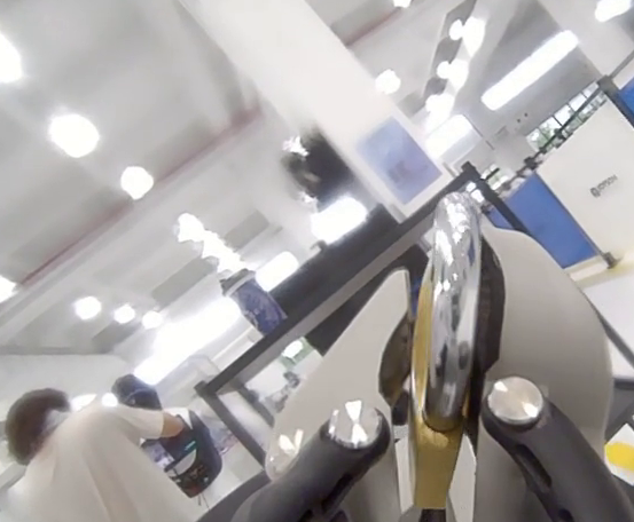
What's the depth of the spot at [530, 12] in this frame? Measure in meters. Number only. 6.15
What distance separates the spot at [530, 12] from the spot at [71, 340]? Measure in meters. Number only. 6.55
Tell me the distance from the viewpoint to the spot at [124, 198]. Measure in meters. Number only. 5.90
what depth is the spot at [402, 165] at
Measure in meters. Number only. 2.89
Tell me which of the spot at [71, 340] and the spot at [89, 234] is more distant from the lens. spot at [71, 340]
